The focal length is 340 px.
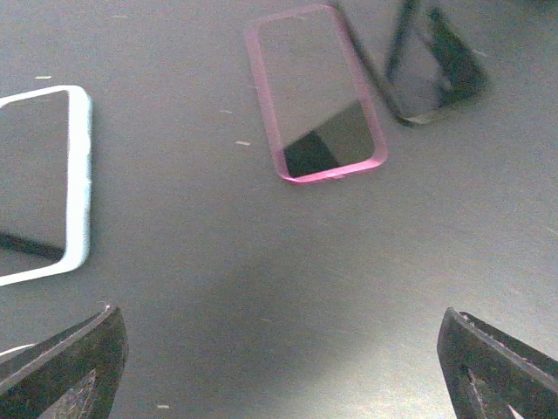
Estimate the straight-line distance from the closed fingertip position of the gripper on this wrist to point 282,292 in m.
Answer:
0.119

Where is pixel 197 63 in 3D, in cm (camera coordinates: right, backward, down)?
(-6.9, -28.2, -12.3)

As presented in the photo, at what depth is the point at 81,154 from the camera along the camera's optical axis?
0.255 metres

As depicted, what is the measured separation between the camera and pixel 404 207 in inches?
8.83

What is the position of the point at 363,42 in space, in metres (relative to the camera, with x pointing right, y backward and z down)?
(0.066, -0.269, -0.134)

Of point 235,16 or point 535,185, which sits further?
point 235,16

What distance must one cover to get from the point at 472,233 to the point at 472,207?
1.8 cm

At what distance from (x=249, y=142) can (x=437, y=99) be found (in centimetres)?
14.0

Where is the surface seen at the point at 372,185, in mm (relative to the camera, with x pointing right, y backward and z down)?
(63, -231, -18)

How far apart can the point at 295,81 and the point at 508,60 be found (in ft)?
0.530

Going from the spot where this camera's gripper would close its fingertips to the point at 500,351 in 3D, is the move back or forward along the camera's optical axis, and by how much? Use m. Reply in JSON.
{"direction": "back", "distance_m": 0.027}

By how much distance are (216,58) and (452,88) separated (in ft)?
0.610

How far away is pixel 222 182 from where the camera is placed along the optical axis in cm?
24.3

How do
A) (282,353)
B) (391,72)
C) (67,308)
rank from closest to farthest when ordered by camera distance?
(282,353) < (67,308) < (391,72)

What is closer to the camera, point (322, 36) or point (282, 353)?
point (282, 353)

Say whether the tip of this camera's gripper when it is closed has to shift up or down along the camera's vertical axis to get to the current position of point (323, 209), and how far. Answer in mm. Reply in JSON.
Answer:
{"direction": "up", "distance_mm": 35}

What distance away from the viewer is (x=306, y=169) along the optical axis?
0.237m

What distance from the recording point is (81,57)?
297 mm

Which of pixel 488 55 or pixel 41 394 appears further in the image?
pixel 488 55

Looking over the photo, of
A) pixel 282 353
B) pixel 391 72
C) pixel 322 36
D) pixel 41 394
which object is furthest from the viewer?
pixel 322 36

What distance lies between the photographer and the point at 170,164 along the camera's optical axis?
25.2 centimetres

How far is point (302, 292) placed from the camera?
0.212m

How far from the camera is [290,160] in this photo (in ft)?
0.788

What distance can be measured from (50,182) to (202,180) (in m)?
0.119

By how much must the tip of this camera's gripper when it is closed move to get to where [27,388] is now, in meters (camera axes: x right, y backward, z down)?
(-0.046, 0.035, -0.001)

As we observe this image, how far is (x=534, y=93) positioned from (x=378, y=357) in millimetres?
216

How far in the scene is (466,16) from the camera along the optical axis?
272 mm
